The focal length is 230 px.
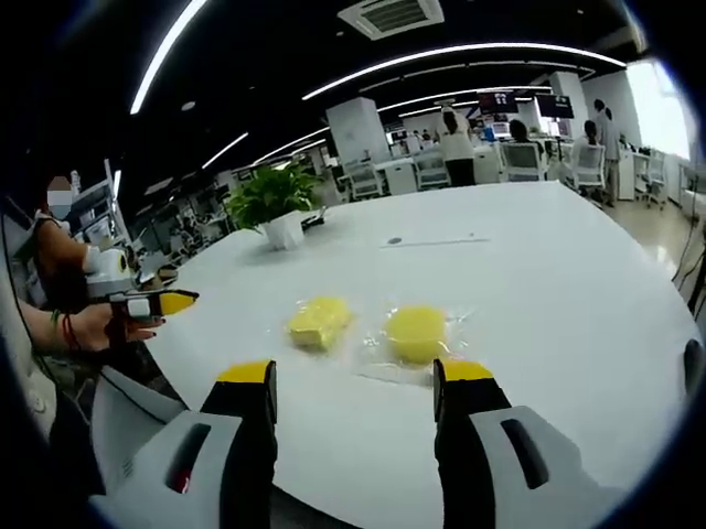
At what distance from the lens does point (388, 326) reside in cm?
30.1

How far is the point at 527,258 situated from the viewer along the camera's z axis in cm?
37.5

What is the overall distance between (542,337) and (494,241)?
30.4cm

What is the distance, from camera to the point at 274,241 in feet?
2.882

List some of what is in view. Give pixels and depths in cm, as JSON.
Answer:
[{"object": "round block", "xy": [417, 332], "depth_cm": 27.3}, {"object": "plant", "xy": [276, 204], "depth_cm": 79.0}, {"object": "square block", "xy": [320, 321], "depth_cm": 35.1}]

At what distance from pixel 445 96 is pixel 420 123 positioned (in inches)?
44.34

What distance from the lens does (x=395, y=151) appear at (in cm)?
539.9

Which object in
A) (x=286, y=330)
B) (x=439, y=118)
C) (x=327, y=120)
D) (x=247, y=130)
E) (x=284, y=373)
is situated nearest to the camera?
(x=284, y=373)

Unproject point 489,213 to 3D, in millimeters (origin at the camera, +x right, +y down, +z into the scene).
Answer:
(419, -146, 628)

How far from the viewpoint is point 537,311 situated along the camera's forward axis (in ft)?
0.852

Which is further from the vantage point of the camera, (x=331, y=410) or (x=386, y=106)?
(x=386, y=106)

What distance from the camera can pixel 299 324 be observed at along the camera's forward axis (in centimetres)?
35.9

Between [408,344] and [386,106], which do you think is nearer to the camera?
[408,344]

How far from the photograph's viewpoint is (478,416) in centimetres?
5.4

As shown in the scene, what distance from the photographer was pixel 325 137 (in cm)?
550.4

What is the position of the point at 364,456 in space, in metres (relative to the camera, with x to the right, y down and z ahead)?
(0.010, 0.201, 0.174)

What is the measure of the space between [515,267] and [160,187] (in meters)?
6.822

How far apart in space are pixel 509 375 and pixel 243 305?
0.596m
